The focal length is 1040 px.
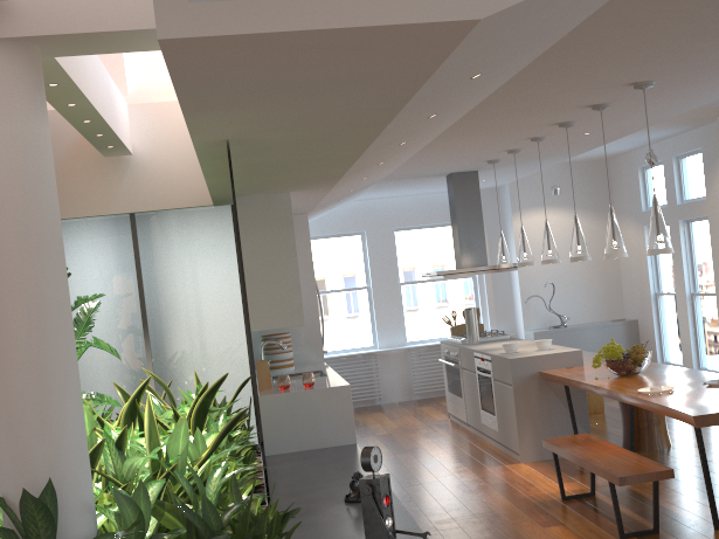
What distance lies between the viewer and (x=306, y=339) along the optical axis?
1014cm

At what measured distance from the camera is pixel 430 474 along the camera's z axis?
8.06 metres

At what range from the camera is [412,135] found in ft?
19.9

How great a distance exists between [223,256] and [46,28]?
14.6 feet

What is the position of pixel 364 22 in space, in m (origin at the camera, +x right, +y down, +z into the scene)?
(0.01, -0.67, 2.85)

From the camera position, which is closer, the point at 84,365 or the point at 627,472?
the point at 627,472

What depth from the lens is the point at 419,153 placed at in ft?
27.3

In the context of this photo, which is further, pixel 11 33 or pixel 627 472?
pixel 627 472

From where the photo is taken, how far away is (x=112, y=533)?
367cm

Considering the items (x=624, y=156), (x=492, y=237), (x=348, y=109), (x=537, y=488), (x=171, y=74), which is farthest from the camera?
(x=492, y=237)

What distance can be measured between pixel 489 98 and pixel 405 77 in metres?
2.36

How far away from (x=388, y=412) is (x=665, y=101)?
20.4 ft

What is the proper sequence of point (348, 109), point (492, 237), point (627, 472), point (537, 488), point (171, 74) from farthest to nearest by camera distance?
point (492, 237), point (537, 488), point (627, 472), point (348, 109), point (171, 74)

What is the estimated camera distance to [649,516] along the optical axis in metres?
5.98

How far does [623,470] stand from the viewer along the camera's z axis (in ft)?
18.2

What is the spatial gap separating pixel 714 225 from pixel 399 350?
14.5 ft

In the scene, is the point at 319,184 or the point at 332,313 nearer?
the point at 319,184

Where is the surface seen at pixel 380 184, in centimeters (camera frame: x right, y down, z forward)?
(22, -88, 1074)

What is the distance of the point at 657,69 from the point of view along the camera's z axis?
5478mm

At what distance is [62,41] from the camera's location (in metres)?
3.96

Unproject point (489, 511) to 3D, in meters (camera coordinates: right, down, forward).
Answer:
(0.84, 1.56, 6.60)

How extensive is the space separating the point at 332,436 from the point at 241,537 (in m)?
3.75

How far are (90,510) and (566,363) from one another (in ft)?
16.1
